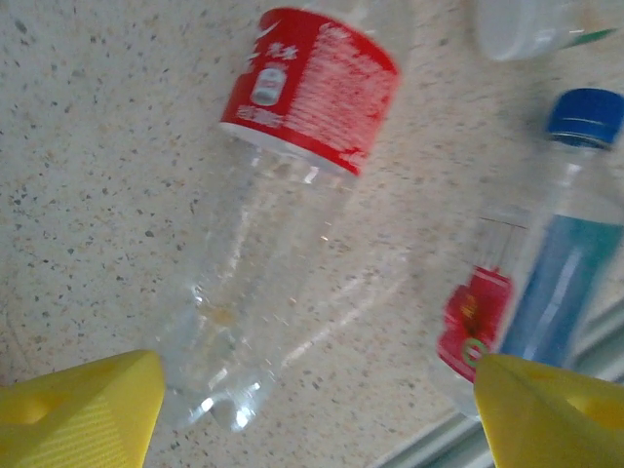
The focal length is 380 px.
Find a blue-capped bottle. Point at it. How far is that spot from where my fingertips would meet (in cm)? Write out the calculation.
Where the fingertips would meet: at (317, 372), depth ≈ 9.3 cm
Blue-capped bottle: at (549, 231), depth ≈ 16.6 cm
Ahead = object depth - fingertip depth = 16.6 - 9.3 = 7.3 cm
Right of the fingertips ≈ 10.4 cm
Down from the fingertips ≈ -3.5 cm
Distance = sqrt(ahead^2 + right^2 + down^2) = sqrt(7.3^2 + 10.4^2 + (-3.5)^2) = 13.2 cm
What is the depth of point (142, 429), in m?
0.085
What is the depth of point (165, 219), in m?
0.190
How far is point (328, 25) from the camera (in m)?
0.129
